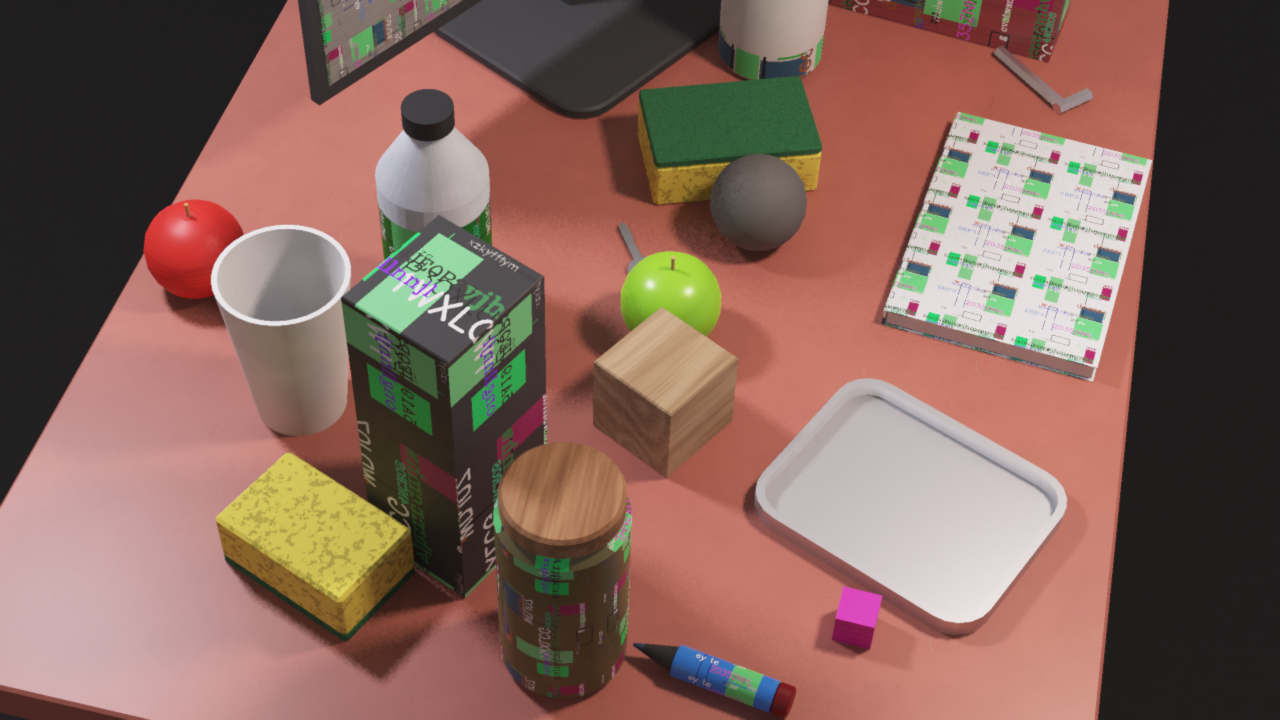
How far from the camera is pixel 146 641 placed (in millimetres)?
1067

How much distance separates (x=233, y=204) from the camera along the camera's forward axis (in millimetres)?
1288

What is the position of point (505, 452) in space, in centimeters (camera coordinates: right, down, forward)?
(-7.2, 4.9, 104.1)

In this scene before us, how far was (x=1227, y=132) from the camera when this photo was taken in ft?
8.808

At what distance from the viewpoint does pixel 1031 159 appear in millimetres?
1316

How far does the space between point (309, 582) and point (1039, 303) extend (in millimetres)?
490

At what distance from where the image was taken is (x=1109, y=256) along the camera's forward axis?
1.259 m

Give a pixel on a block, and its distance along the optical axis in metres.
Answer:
[664,391], 1.116 metres

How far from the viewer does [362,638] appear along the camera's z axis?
1072 millimetres

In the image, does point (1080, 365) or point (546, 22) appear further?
point (546, 22)

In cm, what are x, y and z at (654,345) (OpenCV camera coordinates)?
(0.8, -0.8, 113.8)

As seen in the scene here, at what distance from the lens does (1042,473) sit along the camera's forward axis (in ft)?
3.752

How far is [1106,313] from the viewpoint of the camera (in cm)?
122.6

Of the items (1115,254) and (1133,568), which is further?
(1133,568)

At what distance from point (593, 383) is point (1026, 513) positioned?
0.862 ft

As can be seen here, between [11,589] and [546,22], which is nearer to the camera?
[11,589]

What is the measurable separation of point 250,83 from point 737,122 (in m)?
0.346

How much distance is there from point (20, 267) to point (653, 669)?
1628mm

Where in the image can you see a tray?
(911, 505)
